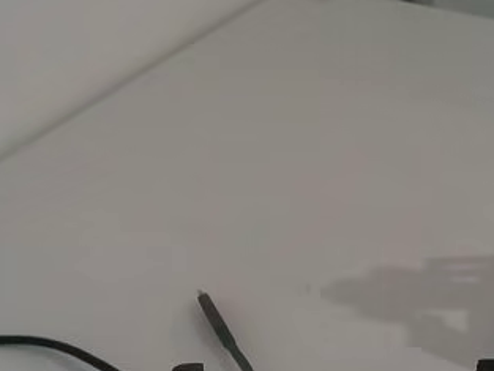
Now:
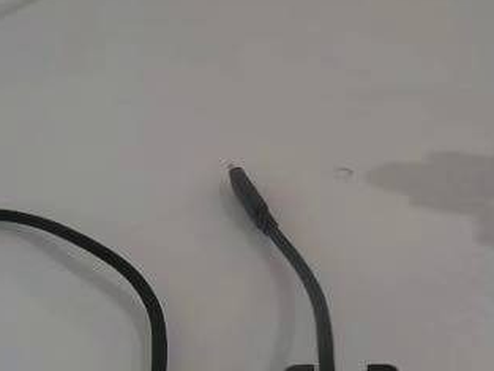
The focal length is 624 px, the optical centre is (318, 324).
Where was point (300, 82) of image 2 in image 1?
[264, 206]
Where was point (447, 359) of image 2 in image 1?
out of view
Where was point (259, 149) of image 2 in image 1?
[232, 271]
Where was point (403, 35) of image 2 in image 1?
[349, 155]
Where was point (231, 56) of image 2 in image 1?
[206, 182]
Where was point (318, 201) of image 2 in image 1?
[279, 316]
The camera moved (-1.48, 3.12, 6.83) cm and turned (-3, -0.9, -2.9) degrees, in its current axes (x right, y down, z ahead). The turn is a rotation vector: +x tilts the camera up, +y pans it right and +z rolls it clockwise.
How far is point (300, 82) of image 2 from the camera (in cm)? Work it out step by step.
Same point in image 1: (264, 206)
Lens distortion: small
With the camera's turn undone = (264, 206) rotated by (3, 0.9, 2.9) degrees = (280, 170)
Parallax in y = 170 − 82 = 88 px
Pixels from centre = 170 − 324 = -154 px
Depth = (focal length × move down − pixels from centre × move ahead) ÷ parallax = (624 × 3.12 − (-154) × 6.83) ÷ 88 = (1946.88 − (-1051.82)) ÷ 88 = 2998.7 ÷ 88 = 34.1 cm
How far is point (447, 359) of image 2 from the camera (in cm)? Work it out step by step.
Same point in image 1: out of view, so can't triangulate
Depth by eye ≈ 21.5 cm
